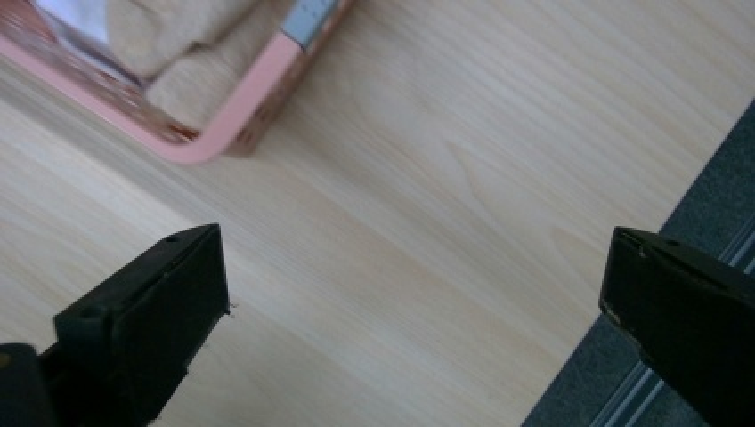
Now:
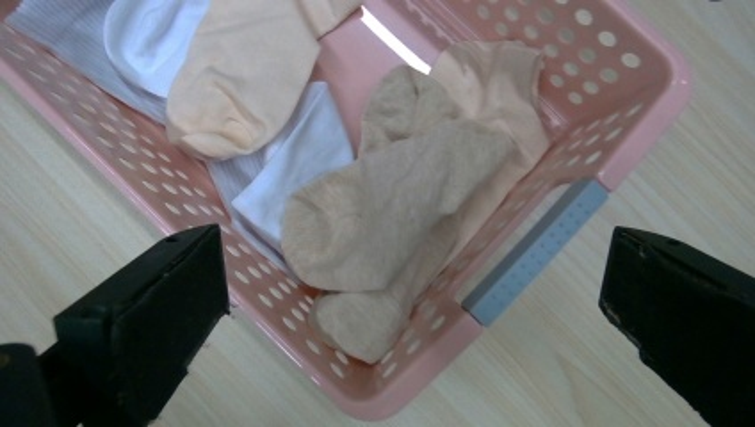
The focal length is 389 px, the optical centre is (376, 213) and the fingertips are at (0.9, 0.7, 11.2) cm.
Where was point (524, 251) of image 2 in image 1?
out of view
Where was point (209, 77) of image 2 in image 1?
out of view
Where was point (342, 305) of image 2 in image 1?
[168, 76]
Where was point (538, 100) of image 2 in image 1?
out of view
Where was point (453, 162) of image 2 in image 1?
out of view
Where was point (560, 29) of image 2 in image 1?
out of view
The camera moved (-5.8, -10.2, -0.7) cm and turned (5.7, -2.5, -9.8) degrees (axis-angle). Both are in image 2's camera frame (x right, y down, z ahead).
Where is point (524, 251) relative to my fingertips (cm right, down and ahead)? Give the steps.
Match in image 1: out of view, so can't triangulate
Depth by eye ≈ 16.5 cm
Right of the camera = (x - centre x) × depth / focal length = (524 - 376) × 16.5 / 389 = 6.3 cm
Down from the camera = (y - centre y) × depth / focal length = (251 - 213) × 16.5 / 389 = 1.6 cm
Offset = (right, down, depth) - fingertips = (6.3, 1.6, 16.5) - (0.9, 0.7, 11.2) = (5.4, 0.9, 5.3) cm
Is that point where the fingertips would close? no
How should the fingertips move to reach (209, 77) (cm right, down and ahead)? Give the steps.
Match in image 1: out of view, so can't triangulate
Depth by eye ≈ 22.6 cm
Right of the camera = (x - centre x) × depth / focal length = (209 - 376) × 22.6 / 389 = -9.7 cm
Down from the camera = (y - centre y) × depth / focal length = (77 - 213) × 22.6 / 389 = -7.9 cm
Offset = (right, down, depth) - fingertips = (-9.7, -7.9, 22.6) - (0.9, 0.7, 11.2) = (-10.6, -8.6, 11.4) cm
Is that point where the fingertips would close? no
